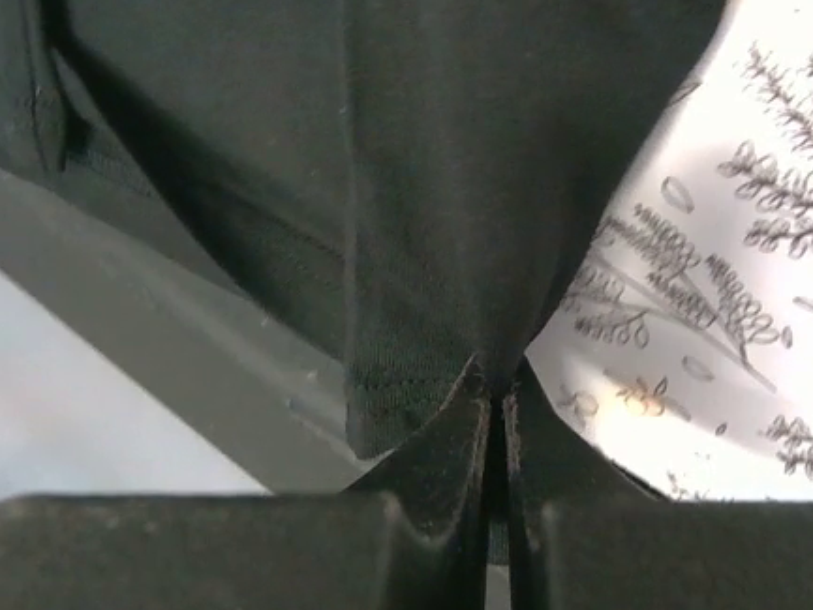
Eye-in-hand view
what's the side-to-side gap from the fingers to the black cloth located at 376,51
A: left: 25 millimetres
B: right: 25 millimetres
A
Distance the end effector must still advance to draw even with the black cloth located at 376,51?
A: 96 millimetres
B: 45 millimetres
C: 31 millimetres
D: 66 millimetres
B
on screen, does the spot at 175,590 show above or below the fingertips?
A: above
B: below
B
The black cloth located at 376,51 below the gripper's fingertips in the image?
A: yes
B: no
B
